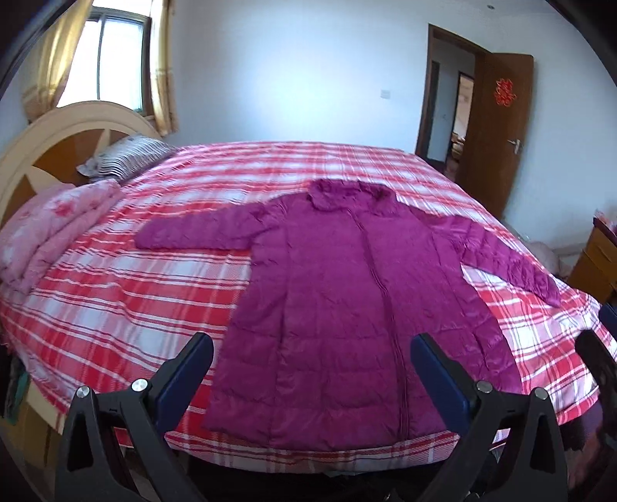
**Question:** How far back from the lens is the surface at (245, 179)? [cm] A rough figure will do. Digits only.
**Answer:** 73

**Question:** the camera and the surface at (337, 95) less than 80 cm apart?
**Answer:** no

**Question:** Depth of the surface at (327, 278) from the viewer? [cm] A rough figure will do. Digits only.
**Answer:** 25

